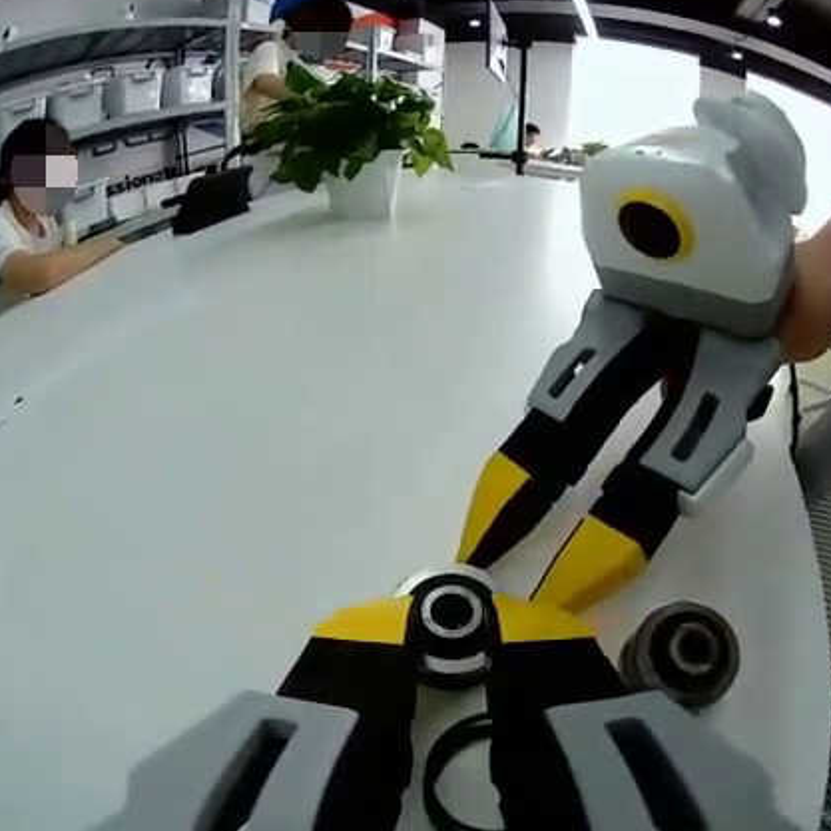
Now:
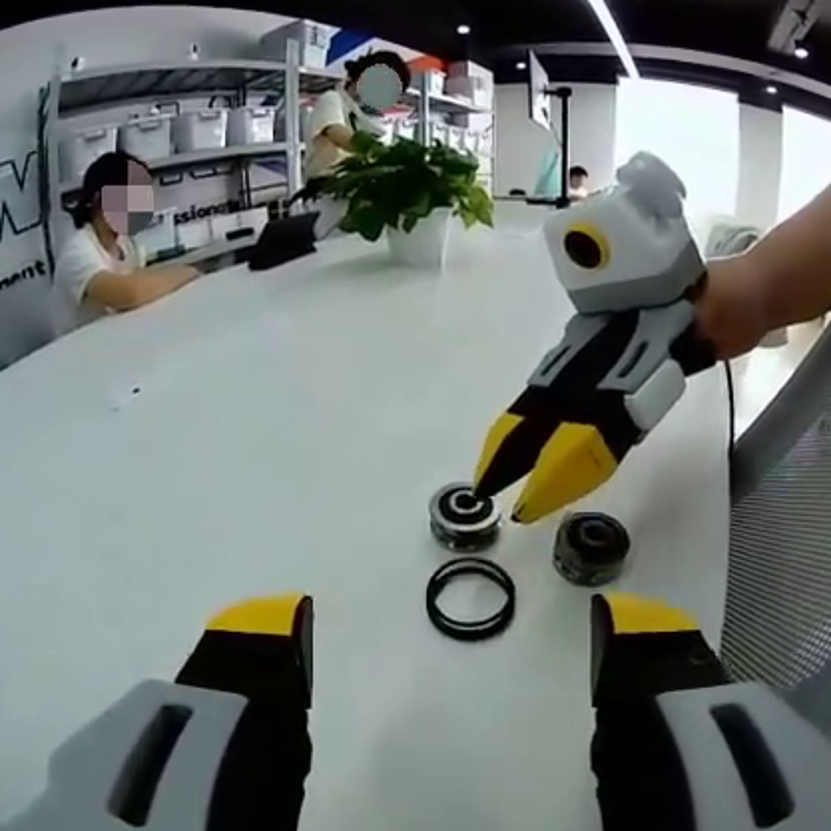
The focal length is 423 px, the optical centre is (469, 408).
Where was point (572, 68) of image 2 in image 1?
[529, 27]
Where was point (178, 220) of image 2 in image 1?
[111, 191]
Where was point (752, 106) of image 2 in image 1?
[715, 70]
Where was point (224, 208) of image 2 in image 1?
[160, 175]
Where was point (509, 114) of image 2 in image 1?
[460, 71]
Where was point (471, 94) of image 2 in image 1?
[421, 51]
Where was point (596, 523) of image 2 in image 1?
[692, 626]
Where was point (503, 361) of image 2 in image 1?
[482, 338]
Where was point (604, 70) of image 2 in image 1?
[563, 29]
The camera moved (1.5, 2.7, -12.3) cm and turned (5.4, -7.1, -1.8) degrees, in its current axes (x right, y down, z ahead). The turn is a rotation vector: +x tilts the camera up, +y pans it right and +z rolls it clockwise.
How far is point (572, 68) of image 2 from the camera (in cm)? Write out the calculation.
Match in image 1: (529, 27)
Lens distortion: too large to triangulate
Estimated depth ≈ 397.1 cm
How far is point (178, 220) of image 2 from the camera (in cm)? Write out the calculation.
Match in image 1: (111, 191)
Lens distortion: too large to triangulate
Estimated depth ≈ 203.3 cm
